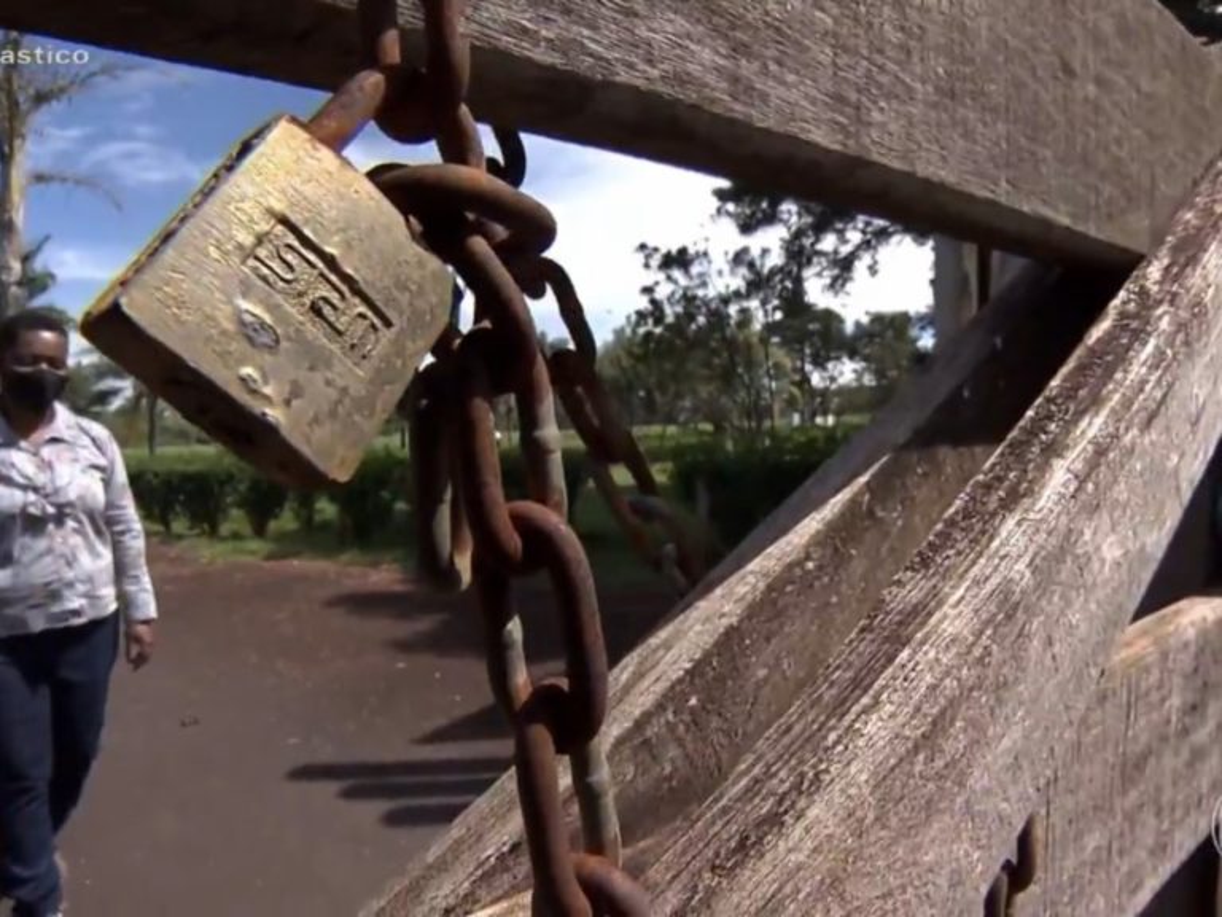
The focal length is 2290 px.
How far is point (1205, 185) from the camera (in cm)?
46.6
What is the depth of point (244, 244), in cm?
36.3
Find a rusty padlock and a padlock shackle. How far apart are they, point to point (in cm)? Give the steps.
Rusty padlock: at (282, 301), depth ≈ 36.3 cm
Padlock shackle: at (349, 110), depth ≈ 36.8 cm
Gap in the image plane ≈ 3.3 cm
Depth gap = 36.8 − 36.3 = 0.5 cm
Total distance = √(gap in the image plane² + depth gap²) = √(3.3² + 0.5²) = 3.3 cm
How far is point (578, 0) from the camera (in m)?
0.389
